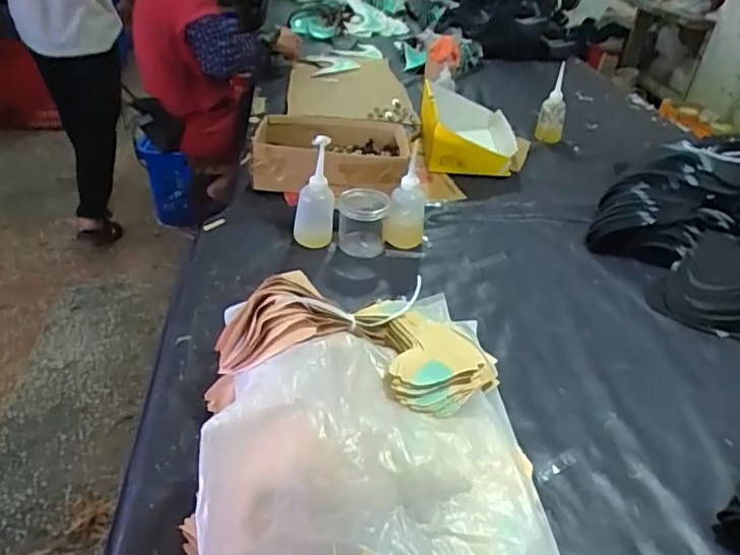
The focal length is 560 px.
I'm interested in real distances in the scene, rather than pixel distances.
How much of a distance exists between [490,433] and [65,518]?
3.919 ft

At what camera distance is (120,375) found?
5.578ft

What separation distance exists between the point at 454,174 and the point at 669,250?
17.54 inches

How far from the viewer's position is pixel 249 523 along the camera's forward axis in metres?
0.47

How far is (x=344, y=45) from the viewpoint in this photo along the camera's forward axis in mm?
1956

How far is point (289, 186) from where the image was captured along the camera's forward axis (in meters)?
1.06

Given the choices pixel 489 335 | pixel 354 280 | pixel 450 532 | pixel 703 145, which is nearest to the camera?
pixel 450 532

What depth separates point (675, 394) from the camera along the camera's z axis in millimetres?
727

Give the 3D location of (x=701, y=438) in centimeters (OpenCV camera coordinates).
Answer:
(39.4, 19.1, 66.9)

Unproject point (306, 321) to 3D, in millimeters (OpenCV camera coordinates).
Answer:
(-69, 48, 611)

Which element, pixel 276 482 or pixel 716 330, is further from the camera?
pixel 716 330

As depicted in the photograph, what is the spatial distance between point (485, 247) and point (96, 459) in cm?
113.6

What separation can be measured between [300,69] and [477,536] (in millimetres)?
1584

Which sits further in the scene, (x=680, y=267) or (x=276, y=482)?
(x=680, y=267)

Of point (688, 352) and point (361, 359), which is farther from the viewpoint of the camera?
point (688, 352)

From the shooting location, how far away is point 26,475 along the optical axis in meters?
1.40

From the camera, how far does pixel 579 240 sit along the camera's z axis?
1.02 metres

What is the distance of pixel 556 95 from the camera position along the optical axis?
4.298 ft

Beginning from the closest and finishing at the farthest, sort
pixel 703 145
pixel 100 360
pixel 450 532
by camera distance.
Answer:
pixel 450 532 < pixel 703 145 < pixel 100 360

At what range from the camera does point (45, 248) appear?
2303 millimetres

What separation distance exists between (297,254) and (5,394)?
1217 millimetres

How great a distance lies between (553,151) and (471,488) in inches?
38.77

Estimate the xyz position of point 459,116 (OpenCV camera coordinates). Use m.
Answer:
(0.206, -0.370, 1.294)
